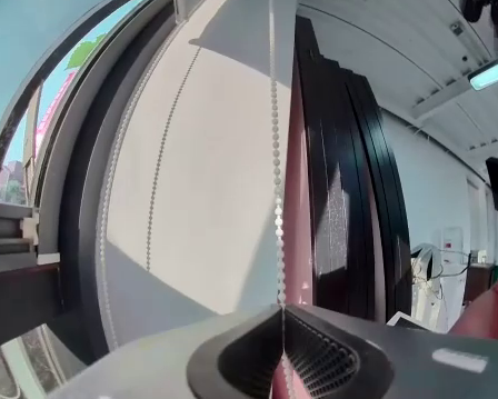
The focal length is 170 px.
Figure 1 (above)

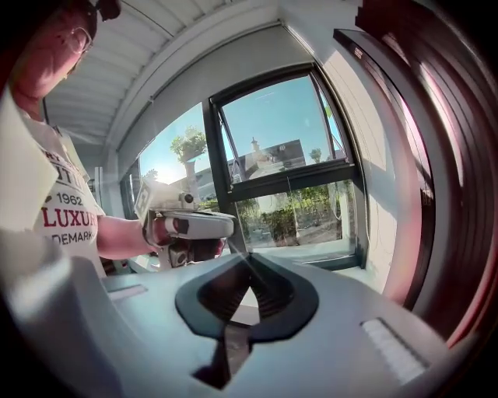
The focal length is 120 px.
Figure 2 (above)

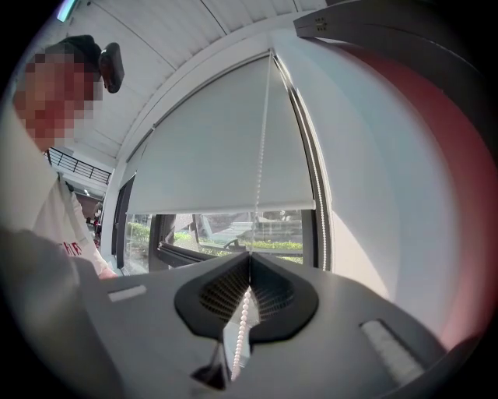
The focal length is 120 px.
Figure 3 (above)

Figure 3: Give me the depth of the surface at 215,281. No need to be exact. It's roughly 63mm from the lens.
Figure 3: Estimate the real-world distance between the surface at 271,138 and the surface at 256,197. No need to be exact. Straight line: 214mm.
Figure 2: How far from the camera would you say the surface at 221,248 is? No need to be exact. It's about 184mm away.
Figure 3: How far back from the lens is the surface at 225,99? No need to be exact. I'd say 598mm.
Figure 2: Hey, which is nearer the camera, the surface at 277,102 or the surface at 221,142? It looks like the surface at 277,102 is nearer.
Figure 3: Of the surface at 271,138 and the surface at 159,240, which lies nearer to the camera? Pretty sure it's the surface at 271,138.
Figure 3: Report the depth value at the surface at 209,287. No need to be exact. Looks like 58mm.
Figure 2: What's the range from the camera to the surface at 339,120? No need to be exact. It's 519mm away.
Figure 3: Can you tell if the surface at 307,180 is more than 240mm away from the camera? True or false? True
